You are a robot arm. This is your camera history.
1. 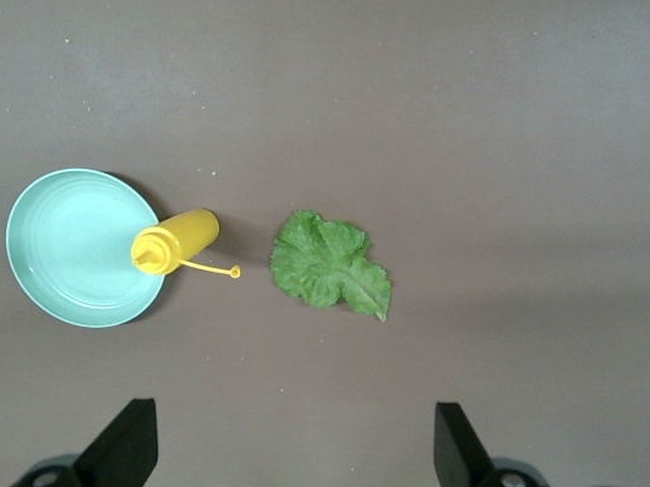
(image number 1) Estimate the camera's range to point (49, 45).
Around 54.7 centimetres.
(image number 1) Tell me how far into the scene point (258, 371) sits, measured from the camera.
Around 62.4 centimetres.
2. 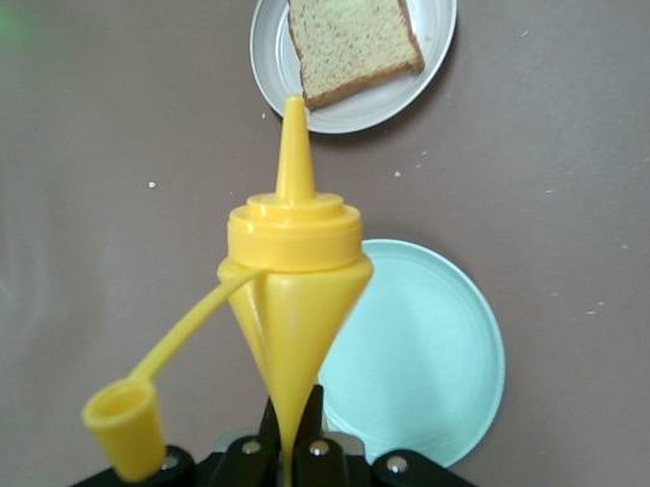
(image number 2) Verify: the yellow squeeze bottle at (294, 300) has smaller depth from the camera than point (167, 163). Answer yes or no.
Yes.
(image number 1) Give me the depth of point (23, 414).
Around 65.7 centimetres.
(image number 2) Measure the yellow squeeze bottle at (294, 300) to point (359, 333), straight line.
Around 31.3 centimetres.
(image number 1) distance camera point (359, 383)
Around 62.0 centimetres.
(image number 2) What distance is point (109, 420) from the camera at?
Around 9.0 centimetres.
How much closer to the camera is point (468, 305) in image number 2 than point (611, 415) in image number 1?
22.6 centimetres.
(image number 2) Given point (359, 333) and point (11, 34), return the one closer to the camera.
Point (359, 333).
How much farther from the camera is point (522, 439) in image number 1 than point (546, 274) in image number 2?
25.2 centimetres.
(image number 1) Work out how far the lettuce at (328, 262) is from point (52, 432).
Around 46.3 centimetres.
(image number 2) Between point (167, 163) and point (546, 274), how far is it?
Around 40.5 centimetres.
